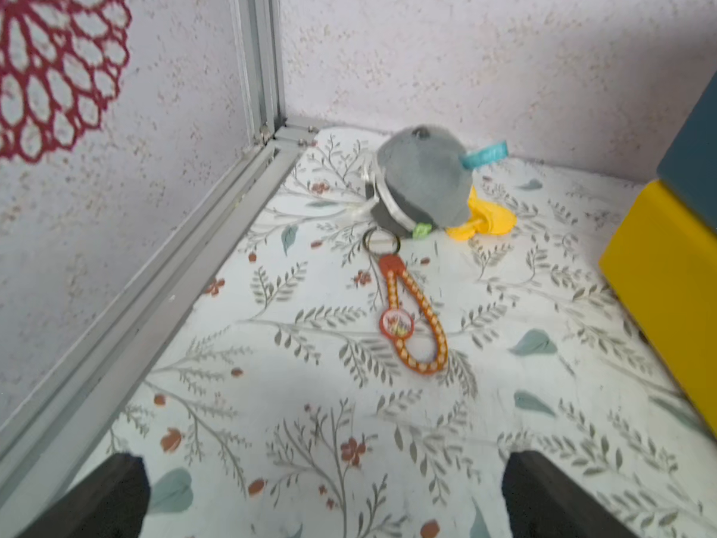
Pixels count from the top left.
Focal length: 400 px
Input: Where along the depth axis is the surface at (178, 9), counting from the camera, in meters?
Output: 0.295 m
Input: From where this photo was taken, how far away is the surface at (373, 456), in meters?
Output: 0.209 m
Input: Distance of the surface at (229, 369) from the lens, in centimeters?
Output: 23.6 cm
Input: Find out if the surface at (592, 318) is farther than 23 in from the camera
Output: No
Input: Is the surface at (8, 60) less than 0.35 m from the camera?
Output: Yes
